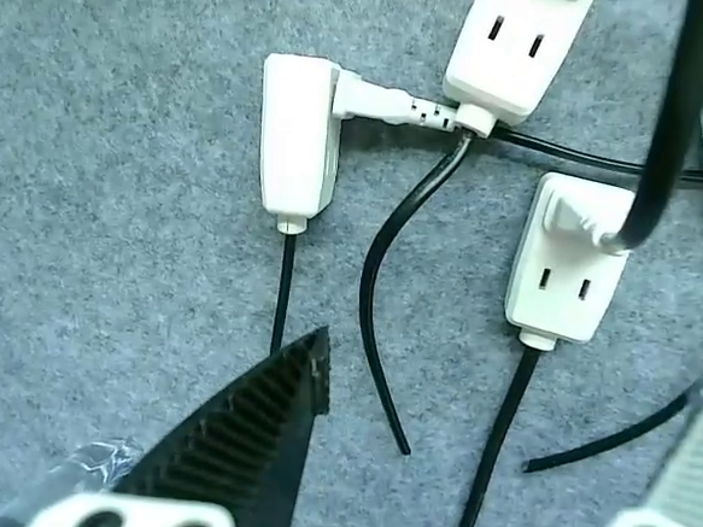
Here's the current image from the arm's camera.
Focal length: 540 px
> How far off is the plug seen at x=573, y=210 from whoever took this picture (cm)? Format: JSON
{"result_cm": 14.1}
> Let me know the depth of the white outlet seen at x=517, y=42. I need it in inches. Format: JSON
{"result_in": 5.8}
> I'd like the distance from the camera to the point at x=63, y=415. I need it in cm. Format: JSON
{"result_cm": 24.3}
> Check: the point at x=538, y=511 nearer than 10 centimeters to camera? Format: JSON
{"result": false}
